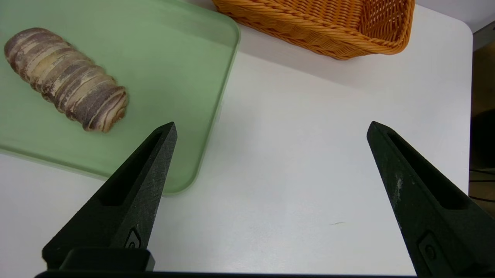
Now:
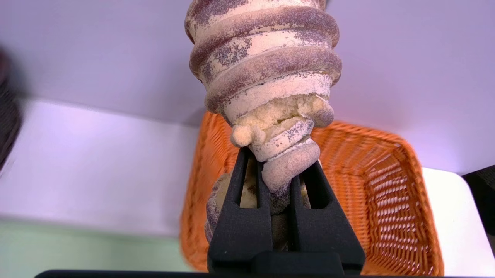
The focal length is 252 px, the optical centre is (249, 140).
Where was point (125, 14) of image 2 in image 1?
out of view
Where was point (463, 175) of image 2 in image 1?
[470, 25]
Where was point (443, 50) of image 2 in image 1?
out of view
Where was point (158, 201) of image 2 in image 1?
out of view
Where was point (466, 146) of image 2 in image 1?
out of view
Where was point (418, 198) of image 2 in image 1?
out of view
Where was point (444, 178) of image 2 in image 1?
[447, 24]
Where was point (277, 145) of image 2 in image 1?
out of view
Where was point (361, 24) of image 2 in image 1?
out of view
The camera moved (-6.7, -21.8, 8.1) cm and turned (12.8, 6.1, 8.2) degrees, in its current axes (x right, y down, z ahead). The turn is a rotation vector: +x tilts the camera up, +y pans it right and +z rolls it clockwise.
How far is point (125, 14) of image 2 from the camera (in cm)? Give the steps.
In image 1: out of view, so can't triangulate
Depth ≈ 22.6 cm
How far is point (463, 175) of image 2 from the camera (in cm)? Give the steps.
In image 1: (470, 25)
Lens distortion: small
Without the rotation = (470, 25) rotated by (-12.8, -6.1, -8.2) degrees = (400, 70)
Shift in y = 70 - 175 = -105 px
Pixels from centre = 70 - 140 = -70 px
Depth = (focal length × move down - pixels from centre × move ahead) / shift = (252 × (-21.8) - (-70) × 8.1) / (-105) = (-5493.6 - (-567)) / (-105) = -4926.6 / (-105) = 46.9 cm
